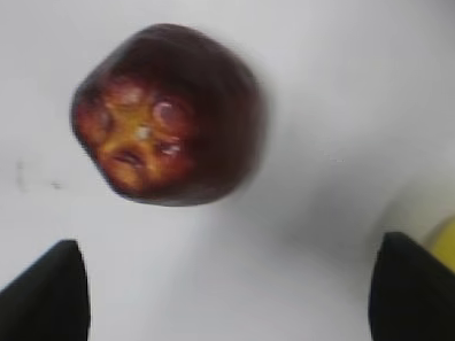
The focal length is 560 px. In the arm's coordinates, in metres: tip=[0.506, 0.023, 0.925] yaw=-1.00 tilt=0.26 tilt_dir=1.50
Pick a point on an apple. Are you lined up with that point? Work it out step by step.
Apple: at (168, 115)
Going straight down, the gripper lands at: (289, 141)
Offset right in the picture ≈ -0.034 m
Offset up in the picture ≈ 0.023 m
Picture right, in the arm's axes = (cos(yaw), sin(yaw)) = (cos(-1.00), sin(-1.00)) = (0.540, -0.841)
Picture up, in the arm's axes = (-sin(yaw), cos(yaw)) = (0.841, 0.540)
Move = offset right × picture right + offset up × picture up = -0.034 × (0.540, -0.841) + 0.023 × (0.841, 0.540) = (0.001, 0.041) m
Goal = tip + move = (0.506, 0.023) + (0.001, 0.041) = (0.507, 0.064) m
Length of the move = √(0.001² + 0.041²) = 0.041 m
Lined up (within 0.02 m)? 0.041 ≥ 0.02, so no
